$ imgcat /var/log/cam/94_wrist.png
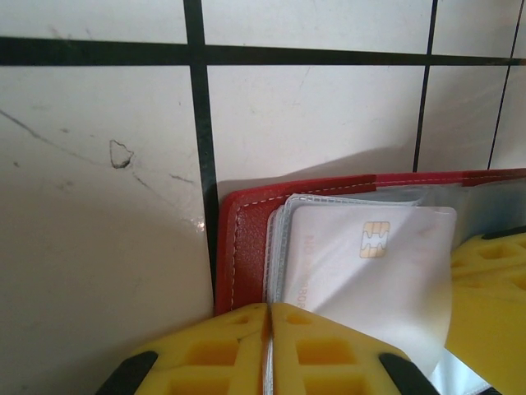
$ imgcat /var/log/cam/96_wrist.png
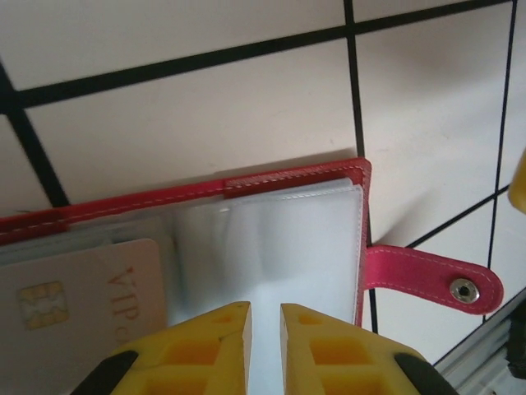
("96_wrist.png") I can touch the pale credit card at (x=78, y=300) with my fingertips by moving 4.7cm left, 1.4cm up and 0.8cm back.
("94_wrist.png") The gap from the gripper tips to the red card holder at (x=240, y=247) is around 2.6cm.
